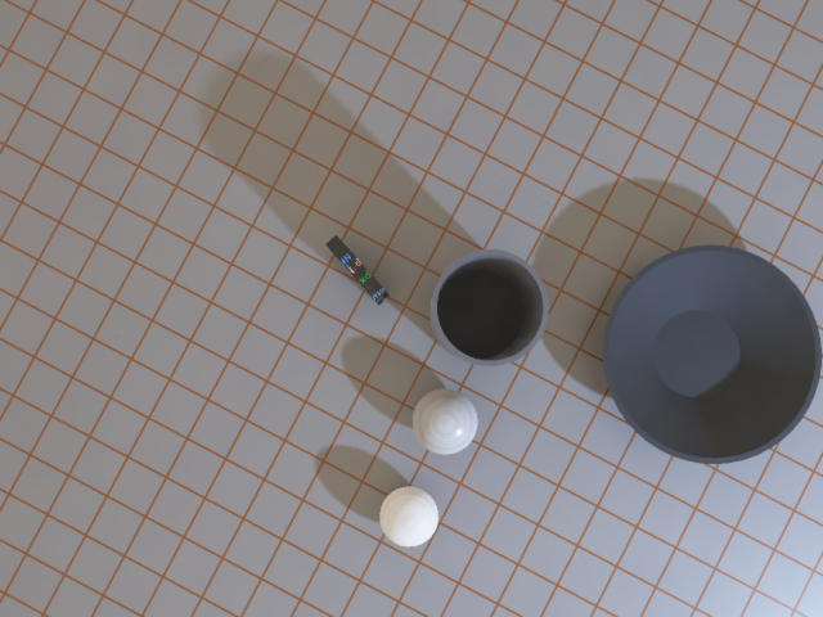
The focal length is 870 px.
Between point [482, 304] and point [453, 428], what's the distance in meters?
0.104

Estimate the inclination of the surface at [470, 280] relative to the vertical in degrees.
90

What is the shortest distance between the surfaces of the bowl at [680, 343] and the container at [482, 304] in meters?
0.051

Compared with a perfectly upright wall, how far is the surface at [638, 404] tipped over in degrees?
49

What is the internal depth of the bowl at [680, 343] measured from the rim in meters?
0.035

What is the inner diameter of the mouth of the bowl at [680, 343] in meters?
0.149

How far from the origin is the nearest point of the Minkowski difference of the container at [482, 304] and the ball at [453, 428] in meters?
0.023

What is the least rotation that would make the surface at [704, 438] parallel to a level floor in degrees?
40

